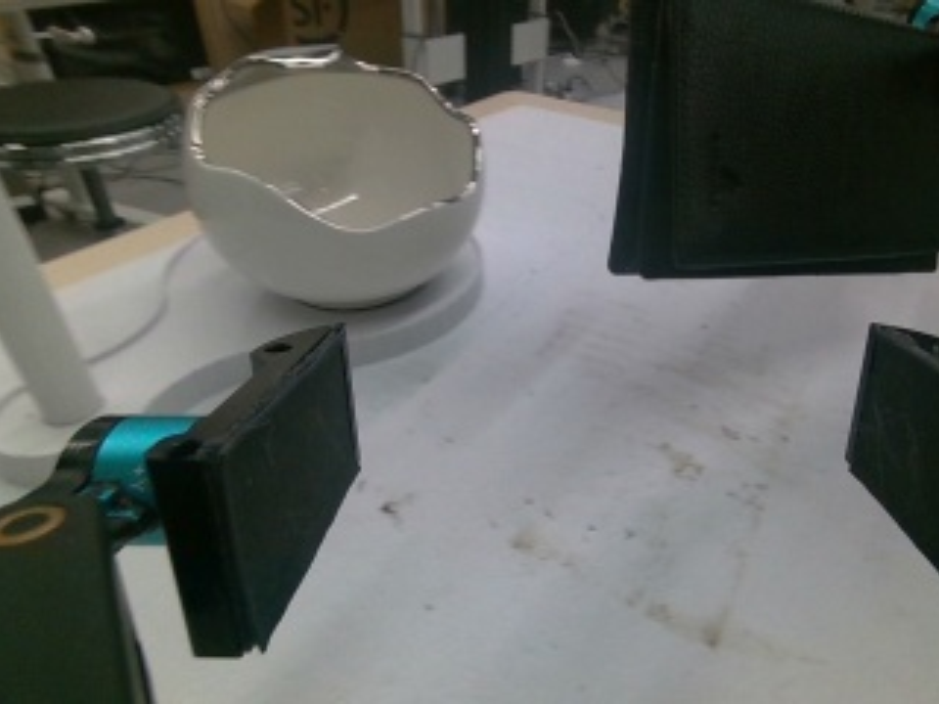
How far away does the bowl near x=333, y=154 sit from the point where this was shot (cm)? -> approximately 34cm
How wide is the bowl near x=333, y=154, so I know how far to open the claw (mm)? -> approximately 126mm
